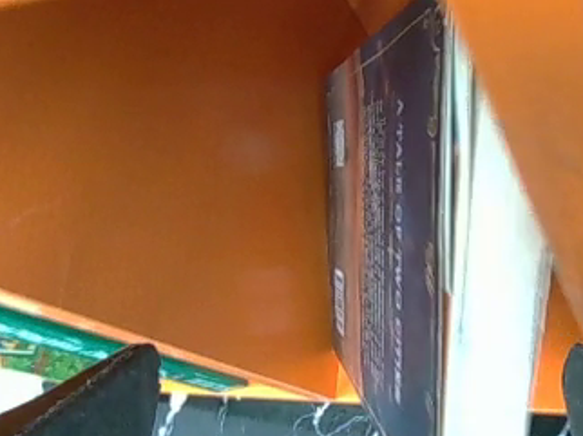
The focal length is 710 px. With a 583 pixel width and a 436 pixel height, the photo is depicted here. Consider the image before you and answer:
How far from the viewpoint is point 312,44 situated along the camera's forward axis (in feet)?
1.211

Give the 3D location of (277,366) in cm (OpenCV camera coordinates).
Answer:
(-0.6, 6.8, 32.4)

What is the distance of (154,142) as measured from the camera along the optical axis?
0.832 ft

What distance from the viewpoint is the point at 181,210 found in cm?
26.5

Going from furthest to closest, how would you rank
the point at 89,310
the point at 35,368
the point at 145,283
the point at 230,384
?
the point at 230,384, the point at 35,368, the point at 145,283, the point at 89,310

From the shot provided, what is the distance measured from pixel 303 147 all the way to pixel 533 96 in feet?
0.940

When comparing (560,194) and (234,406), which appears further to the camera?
(234,406)

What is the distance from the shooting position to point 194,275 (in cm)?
26.9

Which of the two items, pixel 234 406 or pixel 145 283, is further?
pixel 234 406

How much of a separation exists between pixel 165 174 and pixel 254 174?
0.202 ft

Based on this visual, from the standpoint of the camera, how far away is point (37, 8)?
8.34 inches

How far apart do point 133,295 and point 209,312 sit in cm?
4.5

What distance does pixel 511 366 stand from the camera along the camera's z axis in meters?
0.150

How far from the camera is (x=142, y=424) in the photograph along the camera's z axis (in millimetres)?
142

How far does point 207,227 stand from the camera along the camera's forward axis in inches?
10.95

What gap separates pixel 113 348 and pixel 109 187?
0.344ft

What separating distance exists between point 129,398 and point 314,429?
0.275 metres

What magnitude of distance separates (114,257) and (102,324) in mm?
21

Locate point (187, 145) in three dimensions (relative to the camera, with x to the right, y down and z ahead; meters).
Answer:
(-0.038, -0.026, 0.270)

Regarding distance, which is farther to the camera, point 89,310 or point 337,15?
point 337,15

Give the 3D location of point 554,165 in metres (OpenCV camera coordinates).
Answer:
(0.032, -0.006, 0.083)

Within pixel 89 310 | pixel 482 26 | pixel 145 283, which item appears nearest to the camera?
pixel 482 26

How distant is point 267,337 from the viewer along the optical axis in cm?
31.6
